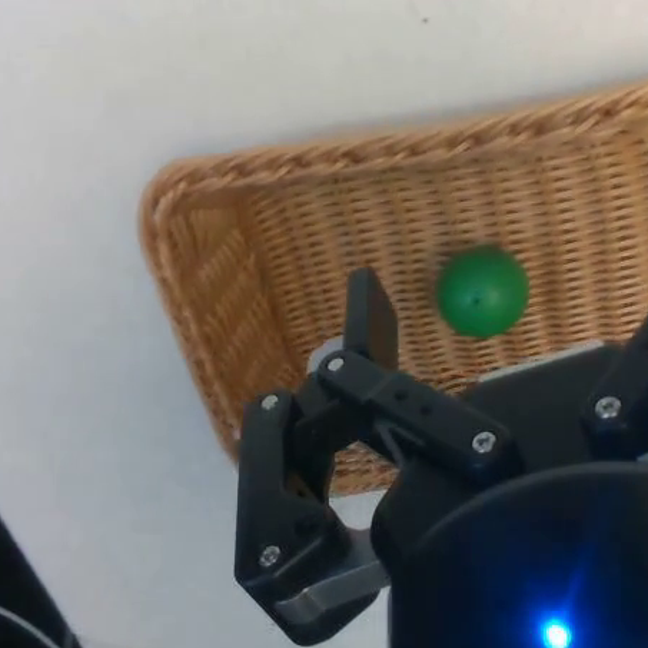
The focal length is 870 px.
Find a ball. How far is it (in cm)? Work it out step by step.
Location: (484, 292)
Opposite edges: (435, 291), (528, 291)
Size in the image = 528 - 435 = 93 px
Real size ~ 4.5 cm
Distance from the camera = focal length * real size / size in the image = 870 * 4.5 / 93 = 42.1 cm
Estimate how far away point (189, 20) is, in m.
0.39
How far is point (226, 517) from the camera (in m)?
0.57
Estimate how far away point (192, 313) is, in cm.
40.4
